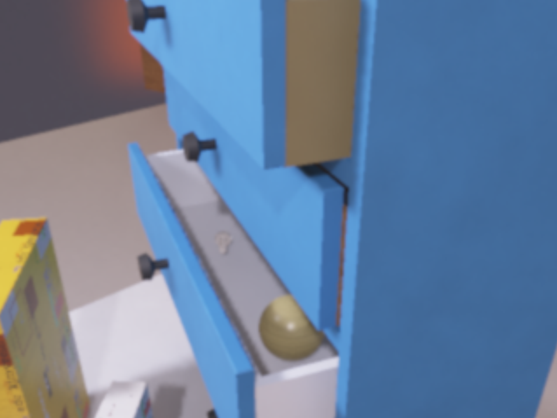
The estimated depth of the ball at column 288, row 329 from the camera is 46.6 cm.
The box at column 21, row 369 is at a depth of 52.3 cm.
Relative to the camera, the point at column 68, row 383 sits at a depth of 67.8 cm.
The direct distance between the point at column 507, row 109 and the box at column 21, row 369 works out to 46.4 cm.
